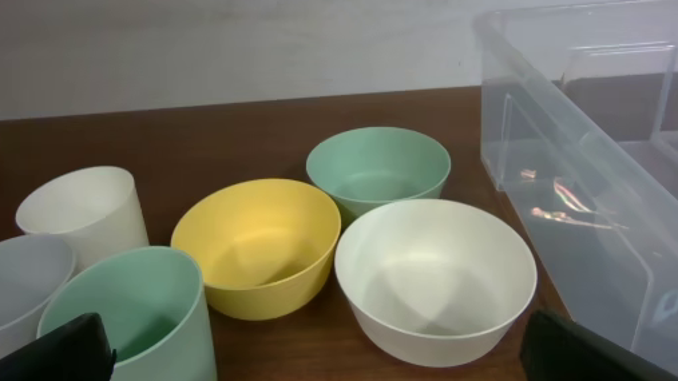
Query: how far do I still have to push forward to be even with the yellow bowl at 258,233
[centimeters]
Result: Estimated 23.6 cm.
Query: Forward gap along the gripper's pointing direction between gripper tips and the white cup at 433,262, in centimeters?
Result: 19.0 cm or so.
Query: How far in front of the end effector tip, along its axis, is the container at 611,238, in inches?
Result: Looks like 4.2 in.
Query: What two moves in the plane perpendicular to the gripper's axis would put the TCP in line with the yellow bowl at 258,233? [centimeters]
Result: Move the gripper 5.1 cm left and 12.6 cm down.
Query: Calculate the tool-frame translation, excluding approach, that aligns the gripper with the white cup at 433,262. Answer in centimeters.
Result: To center the white cup at 433,262 on the tool axis, the gripper moves 8.4 cm right and 12.2 cm down.
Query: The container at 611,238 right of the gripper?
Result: yes
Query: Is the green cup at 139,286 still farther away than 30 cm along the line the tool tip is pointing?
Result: no
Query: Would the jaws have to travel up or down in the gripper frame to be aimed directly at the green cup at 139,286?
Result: For pointing at the green cup at 139,286, the required vertical shift in the gripper's own frame is down.
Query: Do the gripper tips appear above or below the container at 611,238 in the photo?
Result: In the photo, the gripper tips are below the container at 611,238.
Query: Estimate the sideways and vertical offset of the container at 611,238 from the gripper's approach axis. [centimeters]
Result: To center the container at 611,238 on the tool axis, the gripper moves 14.3 cm right and 4.6 cm down.
